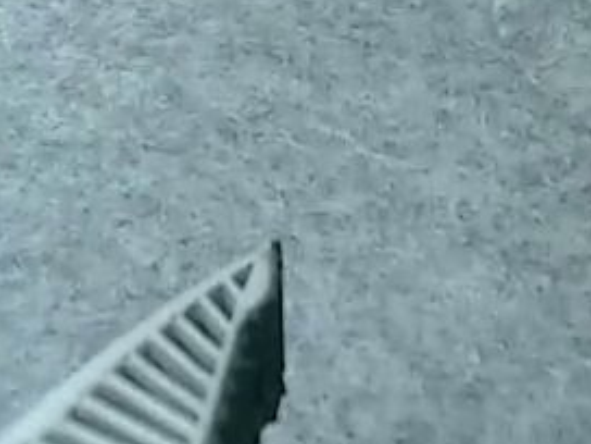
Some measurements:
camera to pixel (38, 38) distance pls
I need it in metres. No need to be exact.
around 0.32 metres

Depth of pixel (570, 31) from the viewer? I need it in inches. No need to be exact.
around 13 inches

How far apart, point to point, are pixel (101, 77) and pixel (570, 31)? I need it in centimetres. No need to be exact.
around 16 centimetres

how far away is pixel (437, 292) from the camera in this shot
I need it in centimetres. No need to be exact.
around 27 centimetres

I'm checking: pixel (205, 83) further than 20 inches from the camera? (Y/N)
N

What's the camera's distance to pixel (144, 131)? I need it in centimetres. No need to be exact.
around 30 centimetres

